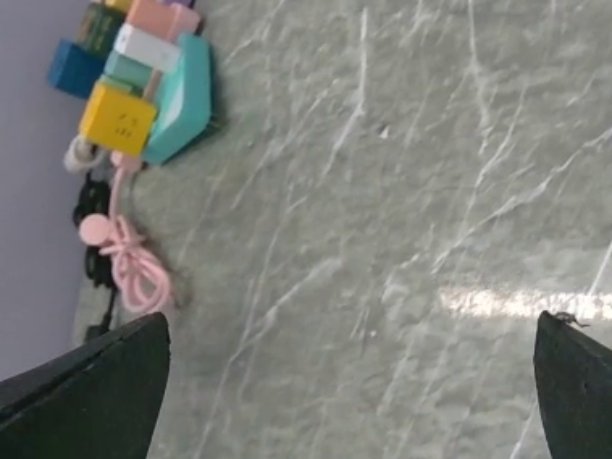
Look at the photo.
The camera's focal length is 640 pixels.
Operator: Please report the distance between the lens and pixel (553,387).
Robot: ~12.7 centimeters
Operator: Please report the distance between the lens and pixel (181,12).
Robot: ~74.4 centimeters
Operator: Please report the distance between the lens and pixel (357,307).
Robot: ~49.1 centimeters
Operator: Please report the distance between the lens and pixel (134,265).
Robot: ~70.2 centimeters
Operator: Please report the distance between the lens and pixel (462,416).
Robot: ~40.4 centimeters
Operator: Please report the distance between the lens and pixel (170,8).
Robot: ~73.9 centimeters
